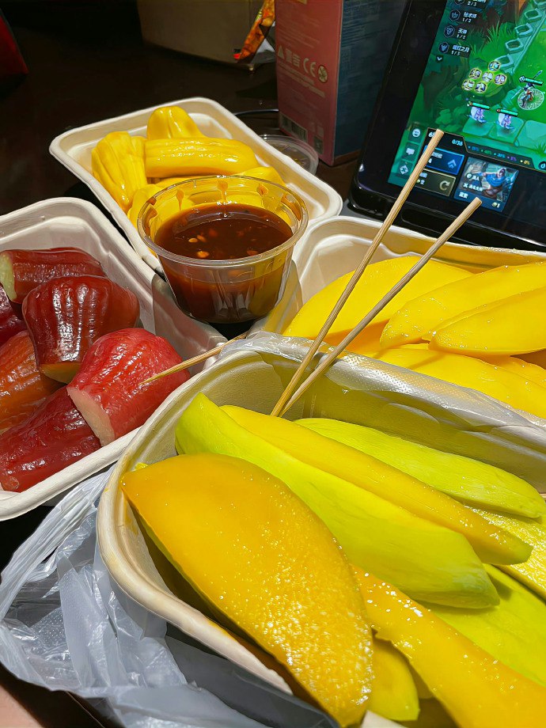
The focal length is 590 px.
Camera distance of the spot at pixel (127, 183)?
The spot at pixel (127, 183) has a depth from the camera of 32.8 cm.
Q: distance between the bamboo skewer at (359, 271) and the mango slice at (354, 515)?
In the real scene, the bamboo skewer at (359, 271) and the mango slice at (354, 515) are separated by 8.2 cm, point to point.
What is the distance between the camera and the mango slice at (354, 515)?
Measured from the camera, the mango slice at (354, 515) is 16.6 cm away.
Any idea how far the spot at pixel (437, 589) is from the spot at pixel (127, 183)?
The actual distance between the spot at pixel (437, 589) and the spot at pixel (127, 183) is close to 26.6 cm.
